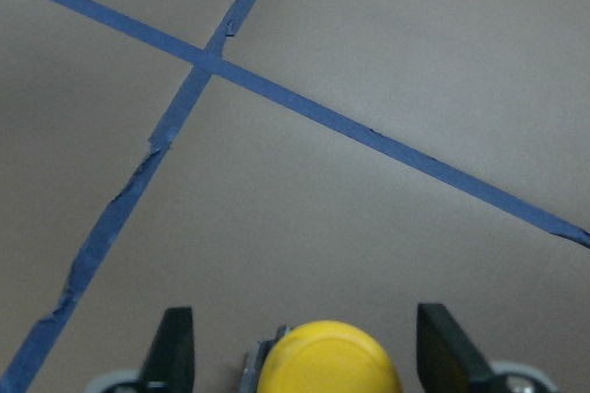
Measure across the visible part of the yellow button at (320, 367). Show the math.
Physical size ≈ 3.4 cm
Endpoints: (262, 367), (393, 367)
Size in the image = 393 - 262 = 131 px
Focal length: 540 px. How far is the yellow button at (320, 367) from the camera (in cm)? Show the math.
Distance from the camera = focal length · physical size / size in the image = 540 · 3.4 / 131 = 14.0 cm
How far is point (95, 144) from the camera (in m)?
0.235
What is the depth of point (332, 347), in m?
0.137
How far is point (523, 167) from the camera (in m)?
0.272
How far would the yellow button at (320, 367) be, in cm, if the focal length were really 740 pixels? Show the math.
Distance from the camera = focal length · physical size / size in the image = 740 · 3.4 / 131 = 19.2 cm
